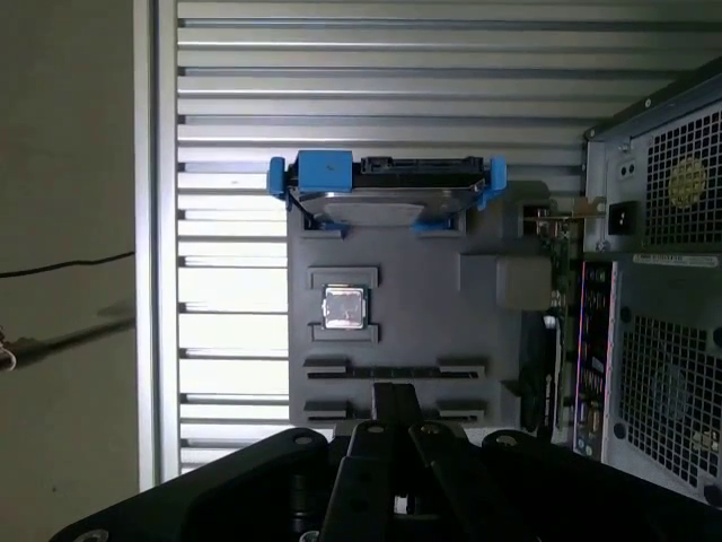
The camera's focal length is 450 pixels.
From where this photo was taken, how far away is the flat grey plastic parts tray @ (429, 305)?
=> 371 millimeters.
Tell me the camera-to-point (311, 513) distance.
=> 110 millimeters.
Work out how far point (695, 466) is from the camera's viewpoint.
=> 239 millimeters.
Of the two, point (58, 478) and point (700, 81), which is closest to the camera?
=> Point (700, 81).
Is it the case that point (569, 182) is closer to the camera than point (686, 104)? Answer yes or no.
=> No.
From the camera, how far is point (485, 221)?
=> 368 millimeters.
